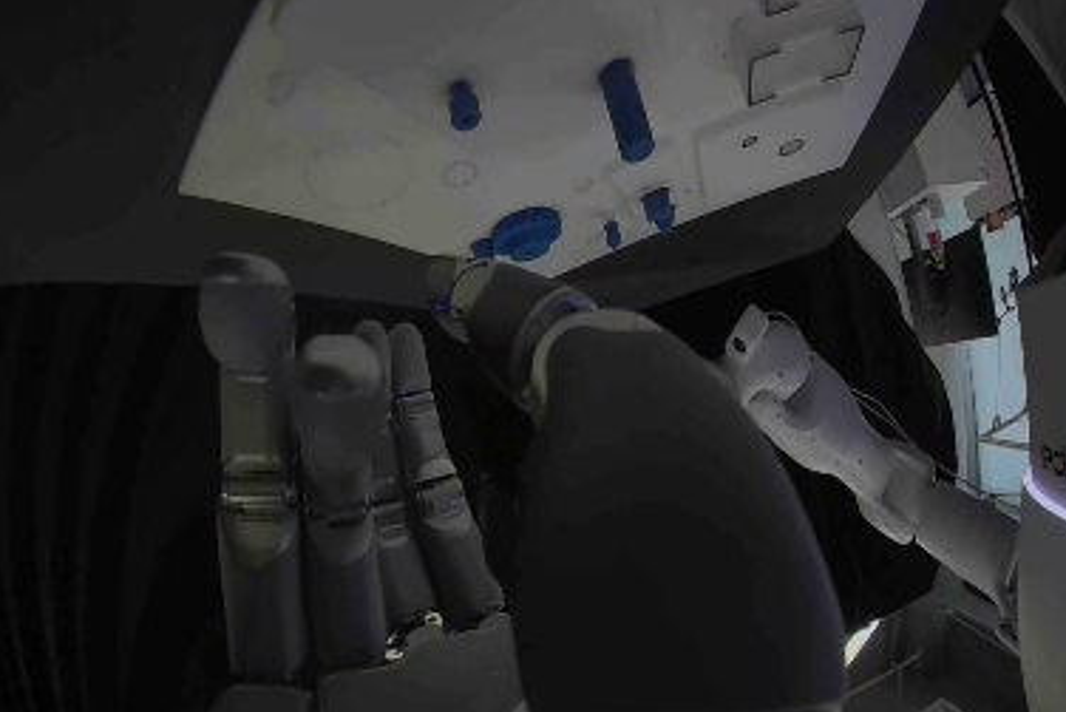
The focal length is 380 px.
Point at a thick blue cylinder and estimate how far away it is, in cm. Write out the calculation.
Position in the image: (619, 83)
Endpoints: (612, 64), (640, 159)
Size in pixels = sqrt((640 - 612)**2 + (159 - 64)**2) = 99 px
Actual size ~ 3.9 cm
Distance = focal length * actual size / size in pixels = 380 * 3.9 / 99 = 15.0 cm
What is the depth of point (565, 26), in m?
0.122
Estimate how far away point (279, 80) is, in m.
0.119
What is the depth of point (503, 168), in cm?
22.7
